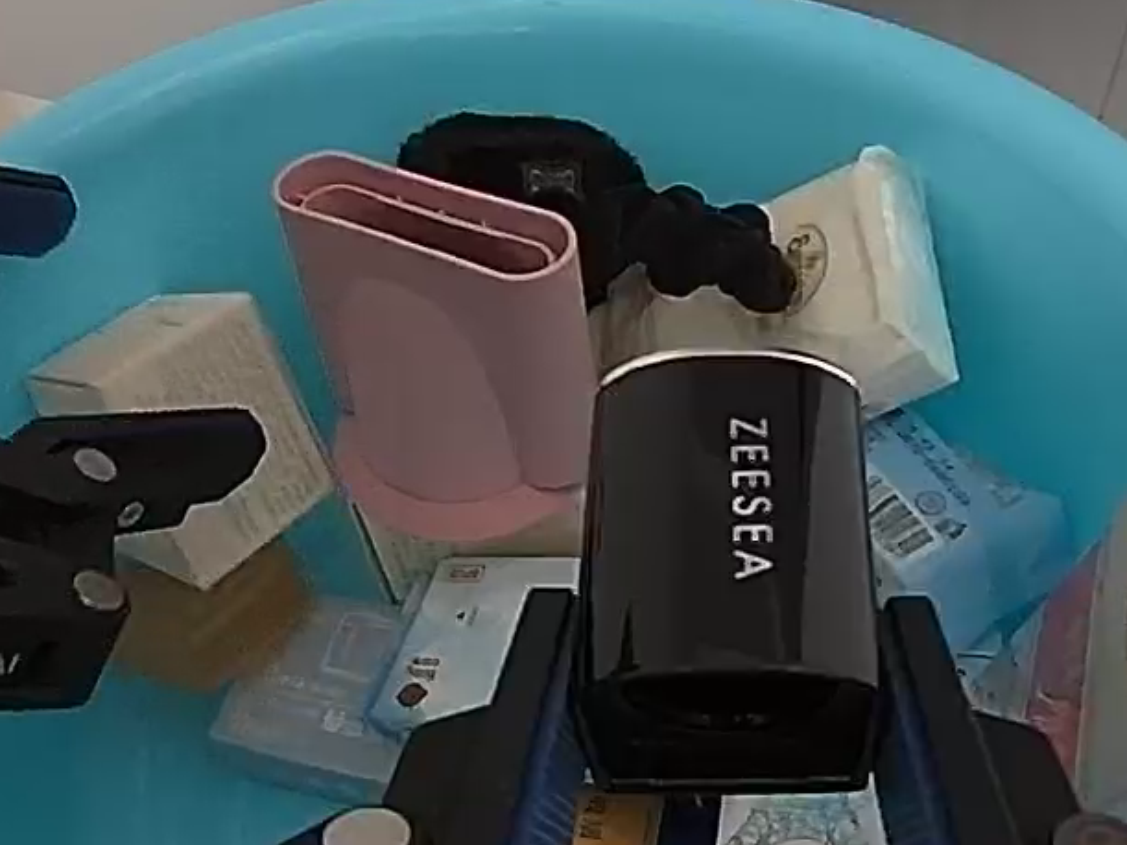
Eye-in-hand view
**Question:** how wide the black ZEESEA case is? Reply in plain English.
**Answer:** Best guess: 2.9 centimeters.

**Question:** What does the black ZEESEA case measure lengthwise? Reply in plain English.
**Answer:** Roughly 4.8 centimeters at its longest.

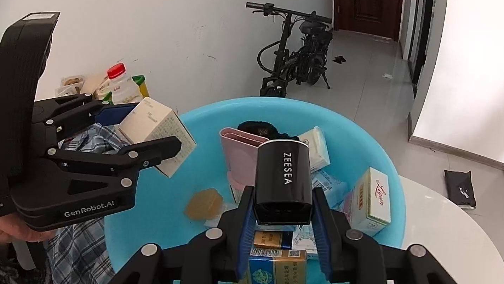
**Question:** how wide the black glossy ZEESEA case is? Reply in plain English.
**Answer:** Best guess: 3.0 centimeters.

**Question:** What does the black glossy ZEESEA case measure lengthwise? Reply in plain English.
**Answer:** Roughly 4.9 centimeters at its longest.

